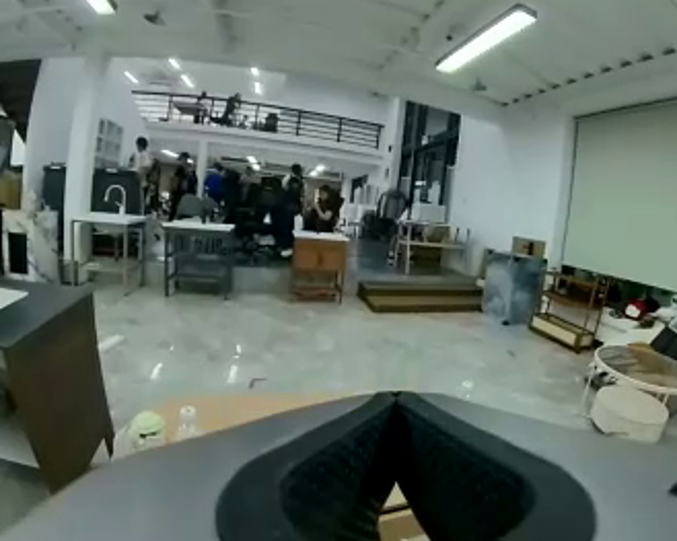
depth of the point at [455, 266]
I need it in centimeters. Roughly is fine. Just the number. 507
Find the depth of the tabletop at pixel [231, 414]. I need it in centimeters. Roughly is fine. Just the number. 94
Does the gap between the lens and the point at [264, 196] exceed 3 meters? Yep
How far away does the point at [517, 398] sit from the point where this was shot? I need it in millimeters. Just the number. 1812
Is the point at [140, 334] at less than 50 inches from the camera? Nope
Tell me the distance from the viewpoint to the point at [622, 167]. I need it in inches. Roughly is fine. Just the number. 92
